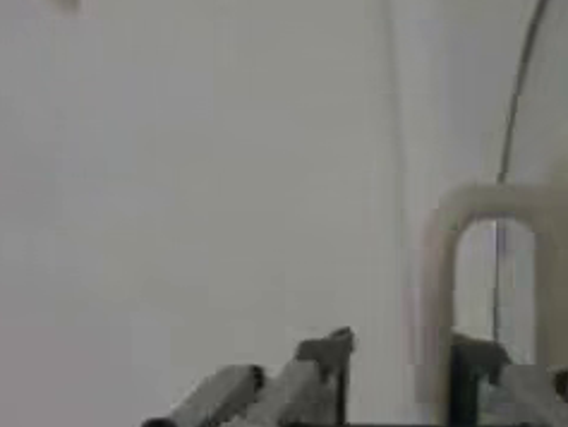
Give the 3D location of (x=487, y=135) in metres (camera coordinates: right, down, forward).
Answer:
(0.103, -0.039, 0.386)

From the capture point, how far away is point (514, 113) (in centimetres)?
34.3

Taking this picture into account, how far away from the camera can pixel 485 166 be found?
0.397 meters

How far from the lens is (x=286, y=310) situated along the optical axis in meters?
0.592

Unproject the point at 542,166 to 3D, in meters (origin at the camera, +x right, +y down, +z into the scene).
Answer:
(0.107, -0.019, 0.314)

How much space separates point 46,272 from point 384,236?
24.7 cm

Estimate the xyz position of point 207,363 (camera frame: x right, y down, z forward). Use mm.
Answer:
(-53, 108, 591)

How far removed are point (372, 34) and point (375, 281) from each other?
18.7cm

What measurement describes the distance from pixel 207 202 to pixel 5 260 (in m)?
0.149

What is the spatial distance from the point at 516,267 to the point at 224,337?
0.280 metres

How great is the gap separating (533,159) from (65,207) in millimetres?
377

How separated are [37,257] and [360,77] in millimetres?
271

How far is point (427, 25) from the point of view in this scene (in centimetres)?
47.9

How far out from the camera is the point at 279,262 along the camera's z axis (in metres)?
0.593

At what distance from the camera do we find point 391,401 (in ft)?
1.933

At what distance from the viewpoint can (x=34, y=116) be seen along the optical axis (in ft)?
1.960

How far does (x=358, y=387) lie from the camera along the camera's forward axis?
590mm

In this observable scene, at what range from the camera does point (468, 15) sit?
15.62 inches
